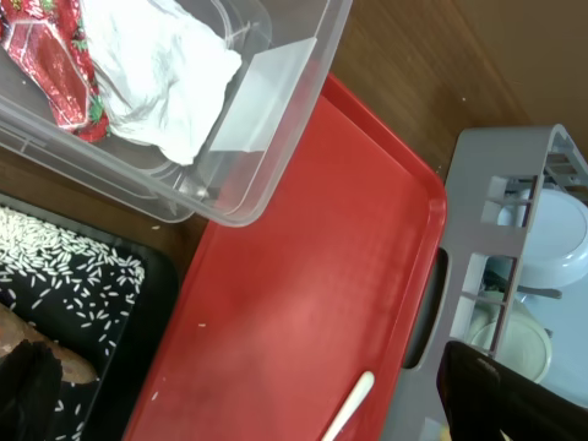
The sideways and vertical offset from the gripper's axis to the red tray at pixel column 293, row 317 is 41 mm to the right and 170 mm down.
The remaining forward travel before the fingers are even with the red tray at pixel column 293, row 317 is 221 mm.
